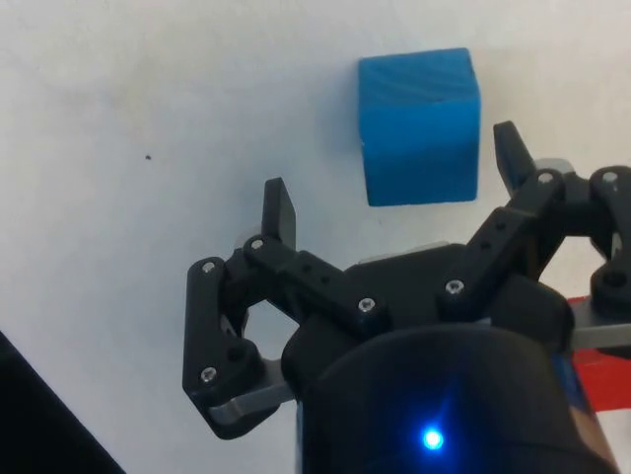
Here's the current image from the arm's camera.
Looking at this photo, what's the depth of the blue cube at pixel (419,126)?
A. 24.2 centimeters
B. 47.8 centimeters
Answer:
A
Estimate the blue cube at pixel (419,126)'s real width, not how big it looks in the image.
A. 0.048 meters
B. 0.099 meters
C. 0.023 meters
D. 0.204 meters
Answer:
A
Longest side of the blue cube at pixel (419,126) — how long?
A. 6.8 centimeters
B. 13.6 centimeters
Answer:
A
